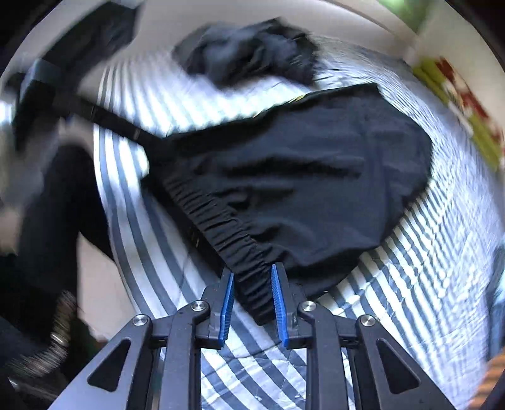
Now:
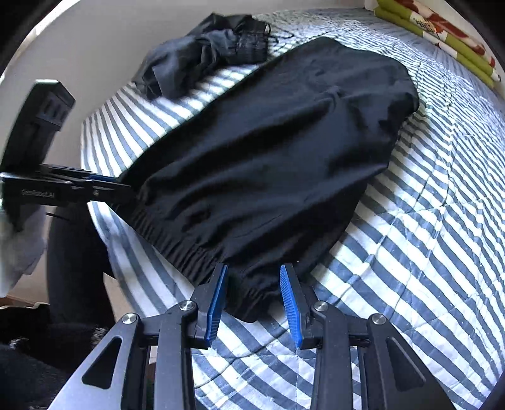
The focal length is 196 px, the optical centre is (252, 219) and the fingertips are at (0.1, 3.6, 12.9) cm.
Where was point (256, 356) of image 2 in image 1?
[253, 358]
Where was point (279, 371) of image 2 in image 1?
[270, 374]
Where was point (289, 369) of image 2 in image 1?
[279, 373]
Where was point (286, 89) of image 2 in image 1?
[334, 125]
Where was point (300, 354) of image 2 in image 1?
[291, 361]
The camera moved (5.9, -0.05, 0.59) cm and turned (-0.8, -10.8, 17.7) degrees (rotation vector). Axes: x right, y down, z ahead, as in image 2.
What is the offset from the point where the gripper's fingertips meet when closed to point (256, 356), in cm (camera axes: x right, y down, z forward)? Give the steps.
Same point in image 1: (253, 358)
Lens distortion: too large to triangulate
Depth by eye ≈ 12.6 cm
Right of the camera ≈ 0.3 cm
Down from the camera ≈ 10.8 cm
Offset = (right, down, depth) - fingertips = (0.3, 10.8, 12.6) - (0.1, 3.6, 12.9) = (0.2, 7.2, -0.3) cm
Between the fingers? no
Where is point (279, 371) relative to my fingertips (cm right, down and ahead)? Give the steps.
Same point in image 1: (270, 374)
Lens distortion: too large to triangulate
Depth by eye ≈ 11.7 cm
Right of the camera ≈ 2.1 cm
Down from the camera ≈ 11.9 cm
Offset = (right, down, depth) - fingertips = (2.1, 11.9, 11.7) - (0.1, 3.6, 12.9) = (2.0, 8.3, -1.2) cm
Between the fingers? no
